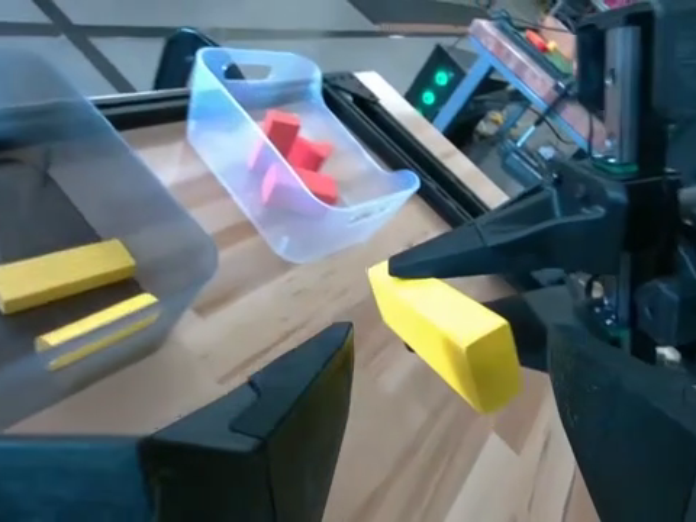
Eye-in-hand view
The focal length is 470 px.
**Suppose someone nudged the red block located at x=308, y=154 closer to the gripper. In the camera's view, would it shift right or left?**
right

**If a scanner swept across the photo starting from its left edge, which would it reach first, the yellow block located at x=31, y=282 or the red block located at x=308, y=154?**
the yellow block

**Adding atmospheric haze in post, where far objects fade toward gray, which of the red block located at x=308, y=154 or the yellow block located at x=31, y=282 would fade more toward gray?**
the red block

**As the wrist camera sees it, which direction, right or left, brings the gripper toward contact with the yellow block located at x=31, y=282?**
left

